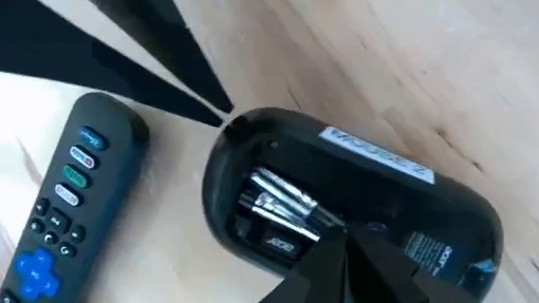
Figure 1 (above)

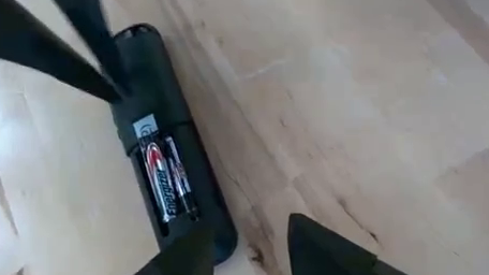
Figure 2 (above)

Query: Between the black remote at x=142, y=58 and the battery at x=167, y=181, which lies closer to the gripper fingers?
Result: The battery
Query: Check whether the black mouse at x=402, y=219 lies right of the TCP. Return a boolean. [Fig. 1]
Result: True
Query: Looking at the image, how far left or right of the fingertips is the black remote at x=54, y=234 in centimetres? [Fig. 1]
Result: Left by 13.6 centimetres
